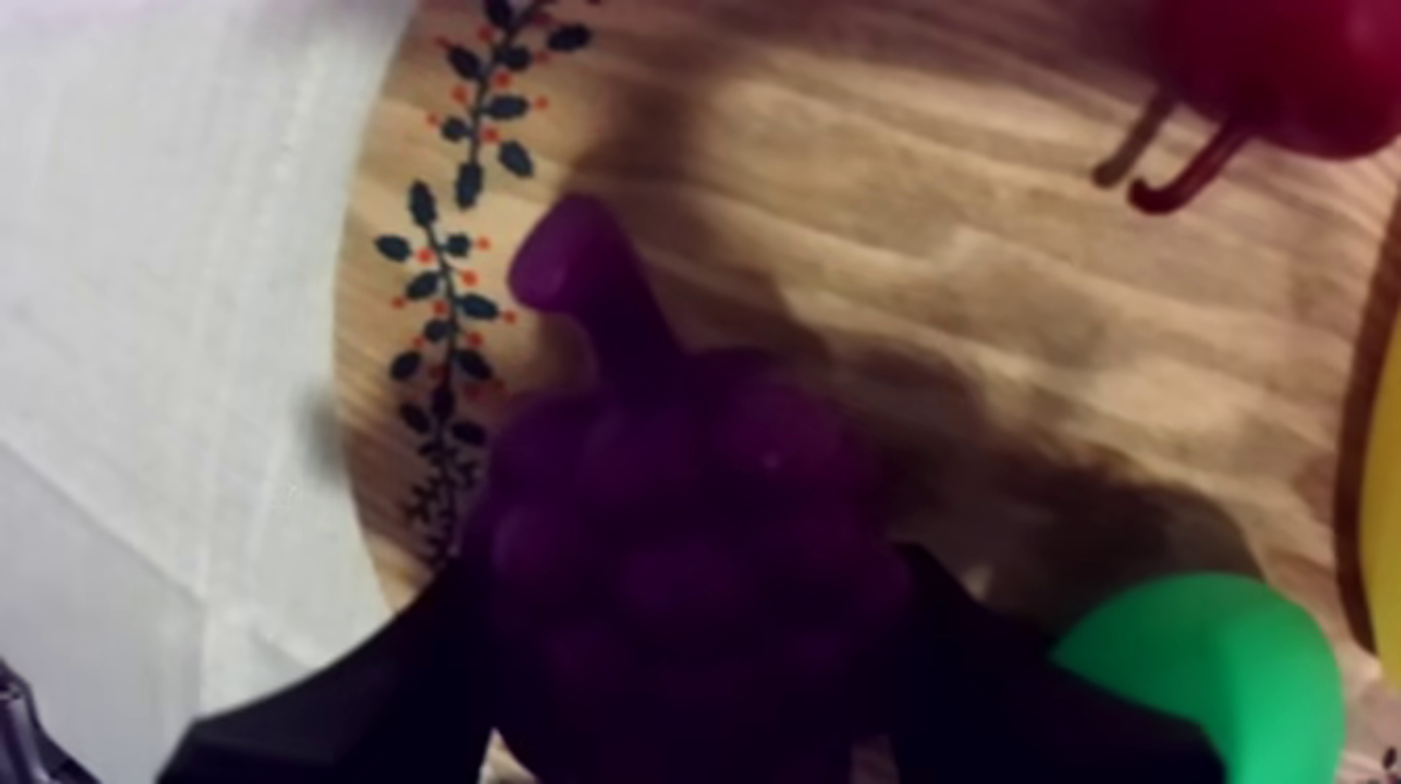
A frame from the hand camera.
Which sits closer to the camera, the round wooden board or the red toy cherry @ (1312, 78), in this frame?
red toy cherry

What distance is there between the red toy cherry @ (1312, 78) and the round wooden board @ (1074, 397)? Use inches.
3

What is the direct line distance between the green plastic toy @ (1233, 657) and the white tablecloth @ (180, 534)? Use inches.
9

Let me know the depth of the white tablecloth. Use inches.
7

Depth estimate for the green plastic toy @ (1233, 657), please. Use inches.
4

